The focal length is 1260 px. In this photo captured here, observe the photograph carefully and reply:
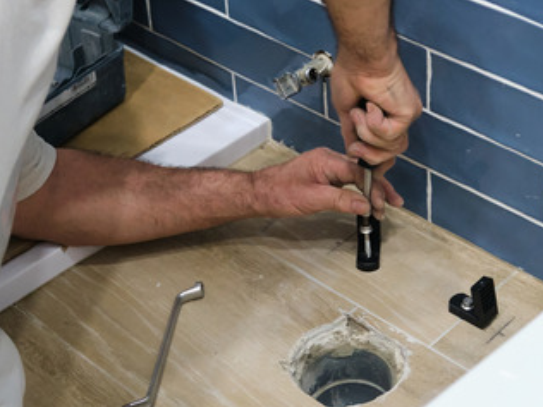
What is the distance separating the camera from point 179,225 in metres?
1.45

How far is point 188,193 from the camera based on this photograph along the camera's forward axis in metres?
1.44

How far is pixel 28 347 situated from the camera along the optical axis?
4.59 ft

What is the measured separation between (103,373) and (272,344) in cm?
18

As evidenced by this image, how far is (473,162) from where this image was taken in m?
1.37

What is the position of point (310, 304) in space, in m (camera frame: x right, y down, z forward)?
(0.04, 0.11, 1.39)

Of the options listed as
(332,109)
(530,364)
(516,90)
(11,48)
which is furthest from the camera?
(332,109)

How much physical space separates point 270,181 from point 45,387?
1.07 ft

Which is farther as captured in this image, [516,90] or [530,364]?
[516,90]

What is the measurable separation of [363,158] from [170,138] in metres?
0.39

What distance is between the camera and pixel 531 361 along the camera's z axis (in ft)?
2.55

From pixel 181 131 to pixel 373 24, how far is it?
51 cm

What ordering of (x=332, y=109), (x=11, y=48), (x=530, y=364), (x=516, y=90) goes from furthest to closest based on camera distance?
(x=332, y=109) → (x=516, y=90) → (x=11, y=48) → (x=530, y=364)

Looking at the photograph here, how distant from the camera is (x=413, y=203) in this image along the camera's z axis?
58.5 inches

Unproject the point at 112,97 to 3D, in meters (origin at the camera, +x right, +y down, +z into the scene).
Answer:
(-0.21, -0.14, 1.66)

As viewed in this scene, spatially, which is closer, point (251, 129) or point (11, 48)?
point (11, 48)

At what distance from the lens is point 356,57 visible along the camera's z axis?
3.91 ft

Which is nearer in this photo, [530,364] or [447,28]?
[530,364]

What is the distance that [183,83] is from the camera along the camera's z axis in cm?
170

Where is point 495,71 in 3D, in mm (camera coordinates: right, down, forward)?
(227, -134, 1261)

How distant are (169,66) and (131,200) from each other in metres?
0.34

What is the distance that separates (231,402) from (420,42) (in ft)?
1.38

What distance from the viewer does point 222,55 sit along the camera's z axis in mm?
1616
